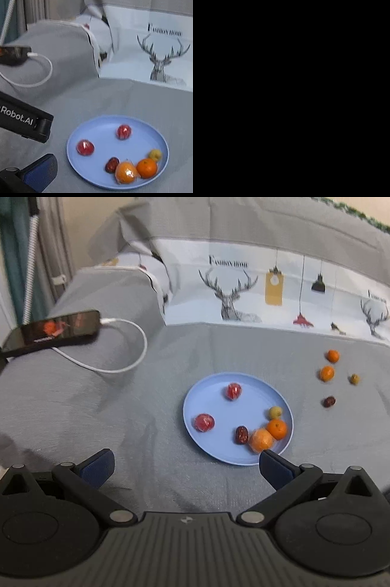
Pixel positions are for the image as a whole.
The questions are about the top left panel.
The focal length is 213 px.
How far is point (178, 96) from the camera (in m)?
0.63
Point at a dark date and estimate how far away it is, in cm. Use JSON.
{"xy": [112, 164], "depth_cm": 37.7}
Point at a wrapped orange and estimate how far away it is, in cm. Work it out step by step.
Position in the image: (126, 172)
Endpoints: (116, 178), (135, 167)
Apparent span = sqrt((135 - 116)^2 + (178 - 167)^2) = 22 px
True span: about 3.7 cm
Depth = focal length * true span / apparent span = 213 * 3.7 / 22 = 35.8 cm
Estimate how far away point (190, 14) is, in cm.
68.4
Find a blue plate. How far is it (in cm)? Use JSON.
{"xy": [97, 138], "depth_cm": 45.0}
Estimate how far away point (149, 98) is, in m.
0.61
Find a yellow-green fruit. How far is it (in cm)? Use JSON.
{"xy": [155, 154], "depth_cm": 40.5}
